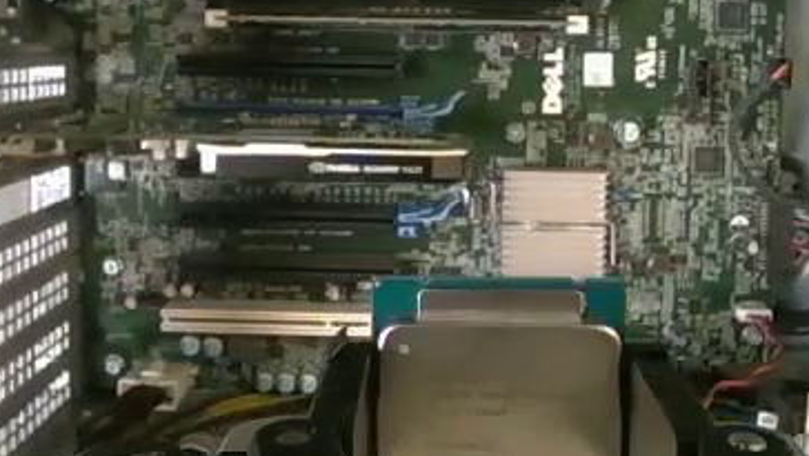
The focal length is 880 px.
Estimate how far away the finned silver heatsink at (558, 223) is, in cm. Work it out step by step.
True size ~ 4.3 cm
Opposite edges: (503, 223), (610, 223)
Apparent size = 610 - 503 = 107 px
Distance = focal length * true size / apparent size = 880 * 4.3 / 107 = 35.4 cm
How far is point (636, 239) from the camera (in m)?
0.363
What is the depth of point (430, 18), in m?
0.350
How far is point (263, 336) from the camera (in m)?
0.362
